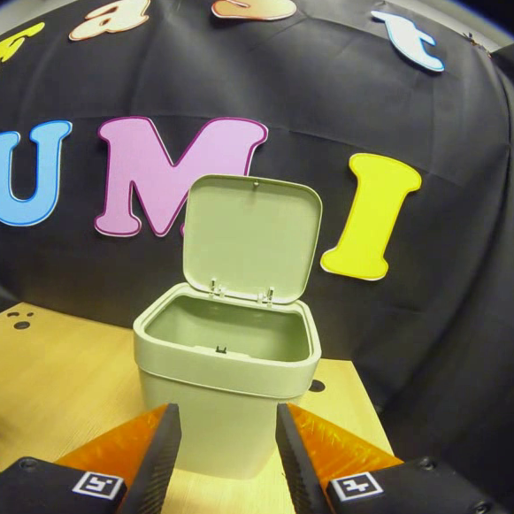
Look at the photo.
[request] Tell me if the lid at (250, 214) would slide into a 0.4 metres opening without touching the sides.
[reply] Yes
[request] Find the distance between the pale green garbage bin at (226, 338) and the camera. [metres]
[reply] 0.481 metres
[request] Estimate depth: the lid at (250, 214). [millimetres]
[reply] 377 millimetres
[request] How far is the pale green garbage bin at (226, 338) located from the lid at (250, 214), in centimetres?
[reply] 23.9 centimetres
